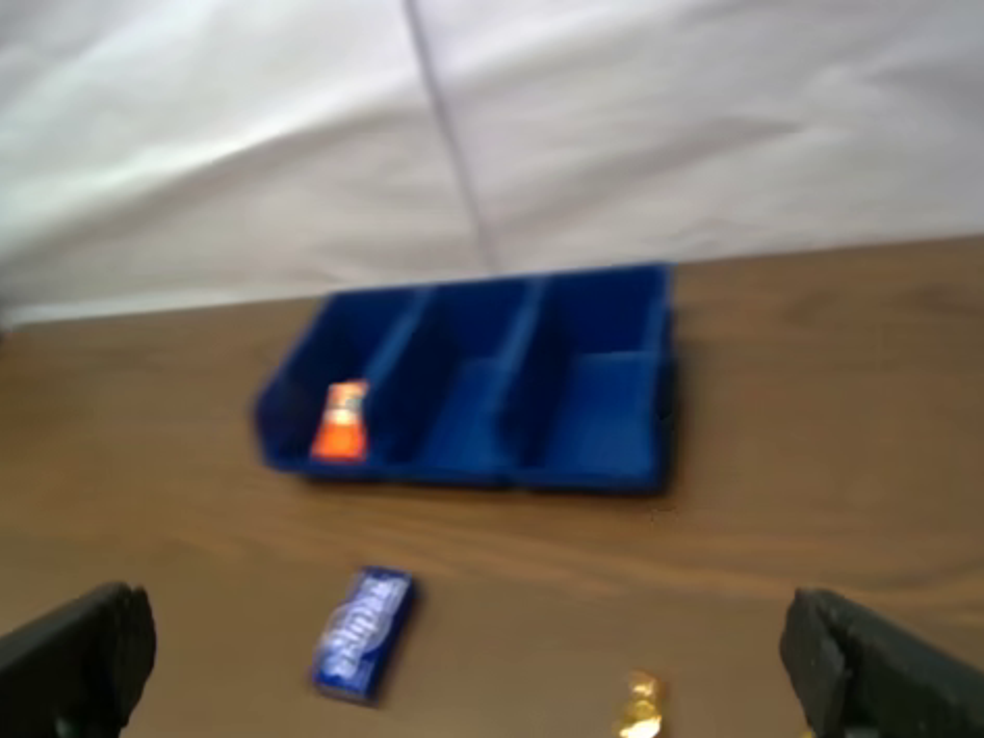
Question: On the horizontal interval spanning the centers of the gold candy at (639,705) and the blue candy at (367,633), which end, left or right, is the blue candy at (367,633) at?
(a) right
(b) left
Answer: (b)

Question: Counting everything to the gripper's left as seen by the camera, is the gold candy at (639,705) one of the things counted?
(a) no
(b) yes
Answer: (a)

